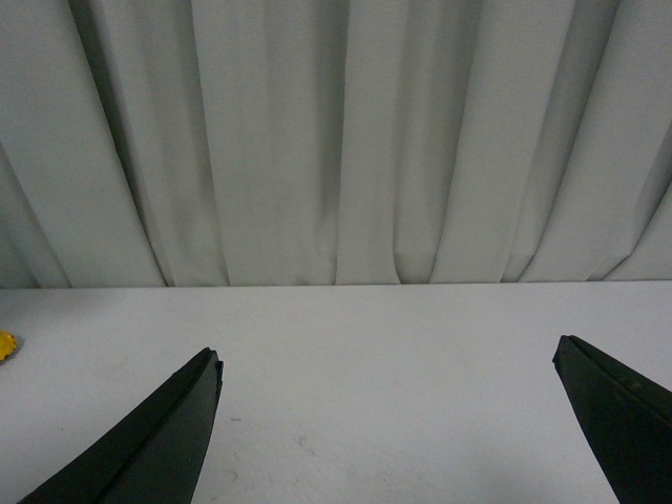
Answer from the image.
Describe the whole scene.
A white, slightly marked surface stretches back to a pale grey curtain hanging in folds. Two black gripper fingers reach in from the lower corners with nothing between them. A small yellow object is partly visible at the left edge.
How far from the camera would you say the point at (x=4, y=343) is, in centimetres?
46.7
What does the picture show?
A mostly bare white surface in front of a pale grey curtain, with two dark gripper fingers in view and part of a small yellow object at the left edge.
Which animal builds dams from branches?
The beaver
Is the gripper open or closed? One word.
Open
